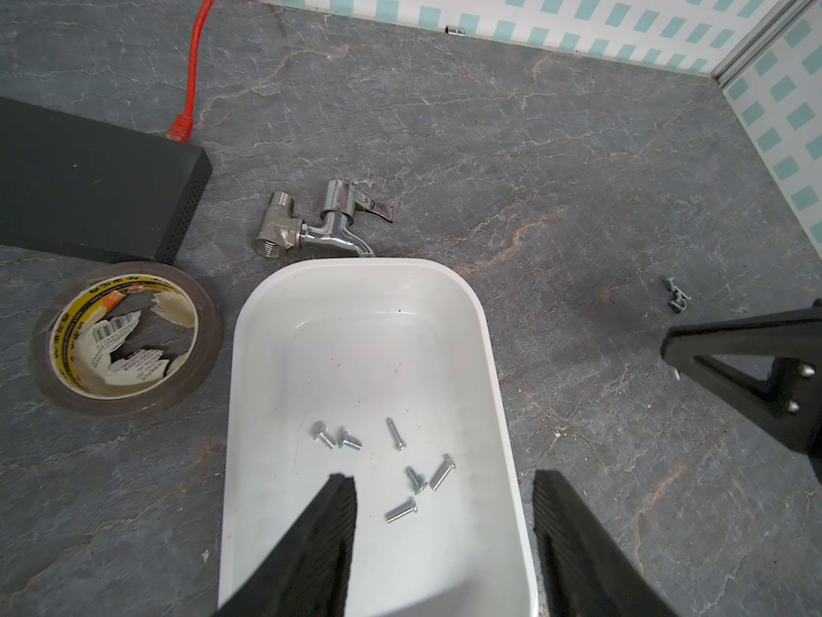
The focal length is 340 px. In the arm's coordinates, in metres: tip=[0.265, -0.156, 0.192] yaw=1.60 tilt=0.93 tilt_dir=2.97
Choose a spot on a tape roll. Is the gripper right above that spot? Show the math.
Tape roll: pixel (67, 380)
Where the gripper would land: (375, 480)
Gap right in the picture ≈ -0.194 m
Gap up in the picture ≈ 0.054 m
Picture right, in the arm's axes = (cos(yaw), sin(yaw)) = (cos(1.60), sin(1.60)) = (-0.029, 1.000)
Picture up, in the arm's axes = (-sin(yaw), cos(yaw)) = (-1.000, -0.029)
Move = gap right × picture right + gap up × picture up = -0.194 × (-0.029, 1.000) + 0.054 × (-1.000, -0.029) = (-0.048, -0.196) m
Target = tip + move = (0.265, -0.156) + (-0.048, -0.196) = (0.217, -0.352) m
Distance to move = √((-0.048)² + (-0.196)²) = 0.202 m
Lined up (within 0.02 m)? 0.202 ≥ 0.02, so no
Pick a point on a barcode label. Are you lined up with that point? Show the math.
Barcode label: pixel (104, 328)
Where the gripper would land: (375, 480)
Gap right in the picture ≈ -0.191 m
Gap up in the picture ≈ 0.089 m
Picture right, in the arm's axes = (cos(yaw), sin(yaw)) = (cos(1.60), sin(1.60)) = (-0.029, 1.000)
Picture up, in the arm's axes = (-sin(yaw), cos(yaw)) = (-1.000, -0.029)
Move = gap right × picture right + gap up × picture up = -0.191 × (-0.029, 1.000) + 0.089 × (-1.000, -0.029) = (-0.083, -0.194) m
Target = tip + move = (0.265, -0.156) + (-0.083, -0.194) = (0.182, -0.350) m
Distance to move = √((-0.083)² + (-0.194)²) = 0.211 m
Lined up (within 0.02 m)? 0.211 ≥ 0.02, so no
